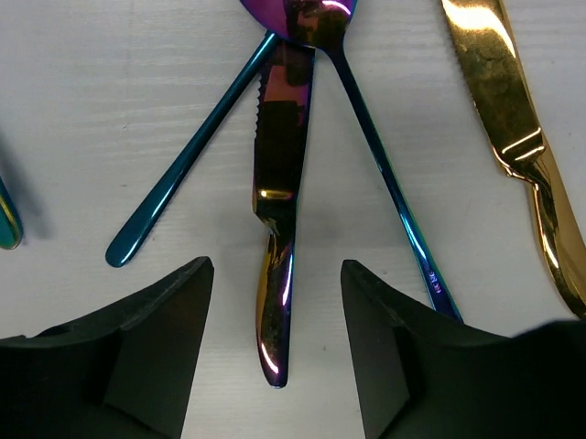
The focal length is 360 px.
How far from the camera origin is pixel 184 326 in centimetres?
11.1

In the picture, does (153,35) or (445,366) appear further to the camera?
(153,35)

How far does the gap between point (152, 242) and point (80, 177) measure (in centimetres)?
3.9

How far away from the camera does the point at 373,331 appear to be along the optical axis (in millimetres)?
93

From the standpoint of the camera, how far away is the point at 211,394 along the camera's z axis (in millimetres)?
203

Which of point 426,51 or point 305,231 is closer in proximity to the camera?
point 426,51

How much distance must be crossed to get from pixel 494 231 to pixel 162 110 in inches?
5.86

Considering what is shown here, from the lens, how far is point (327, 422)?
0.708ft

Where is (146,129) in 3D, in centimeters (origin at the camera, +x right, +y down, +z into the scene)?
(-5.5, -3.7, 13.7)

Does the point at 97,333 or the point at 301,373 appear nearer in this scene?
the point at 97,333

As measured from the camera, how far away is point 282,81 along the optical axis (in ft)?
0.417

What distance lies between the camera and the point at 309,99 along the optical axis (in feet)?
0.429

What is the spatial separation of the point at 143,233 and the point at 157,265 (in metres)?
0.018

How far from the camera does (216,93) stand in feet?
0.431

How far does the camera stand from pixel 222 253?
0.531ft

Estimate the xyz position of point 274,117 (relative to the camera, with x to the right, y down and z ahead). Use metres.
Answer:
(-0.006, -0.040, 0.133)

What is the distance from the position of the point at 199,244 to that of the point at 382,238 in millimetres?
82
